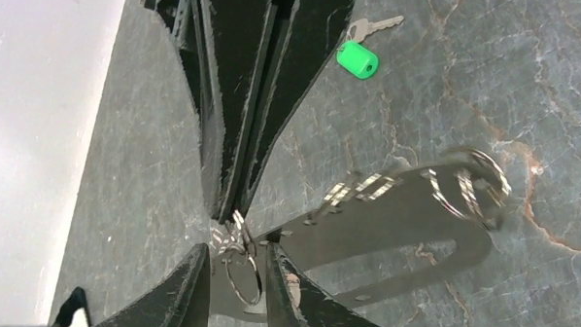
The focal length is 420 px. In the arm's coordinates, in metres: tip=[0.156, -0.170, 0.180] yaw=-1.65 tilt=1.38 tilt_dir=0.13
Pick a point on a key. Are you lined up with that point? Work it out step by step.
Key: at (362, 28)
Where the gripper would land if it went straight down: (437, 306)
Error right in the picture ≈ -0.018 m
Error up in the picture ≈ 0.241 m
Picture right, in the arm's axes = (cos(yaw), sin(yaw)) = (cos(-1.65), sin(-1.65)) = (-0.079, -0.997)
Picture up, in the arm's axes = (-sin(yaw), cos(yaw)) = (0.997, -0.079)
Move = error right × picture right + error up × picture up = -0.018 × (-0.079, -0.997) + 0.241 × (0.997, -0.079) = (0.242, -0.001) m
Goal = tip + move = (0.156, -0.170) + (0.242, -0.001) = (0.398, -0.171) m
Length of the move = √(0.242² + (-0.001)²) = 0.242 m
Lined up (within 0.02 m)? 0.242 ≥ 0.02, so no
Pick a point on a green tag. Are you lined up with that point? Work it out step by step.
Green tag: at (357, 57)
Where the gripper would land if it went straight down: (437, 306)
Error right in the picture ≈ -0.026 m
Error up in the picture ≈ 0.210 m
Picture right, in the arm's axes = (cos(yaw), sin(yaw)) = (cos(-1.65), sin(-1.65)) = (-0.079, -0.997)
Picture up, in the arm's axes = (-sin(yaw), cos(yaw)) = (0.997, -0.079)
Move = error right × picture right + error up × picture up = -0.026 × (-0.079, -0.997) + 0.210 × (0.997, -0.079) = (0.211, 0.009) m
Goal = tip + move = (0.156, -0.170) + (0.211, 0.009) = (0.367, -0.161) m
Length of the move = √(0.211² + 0.009²) = 0.211 m
Lined up (within 0.02 m)? 0.211 ≥ 0.02, so no
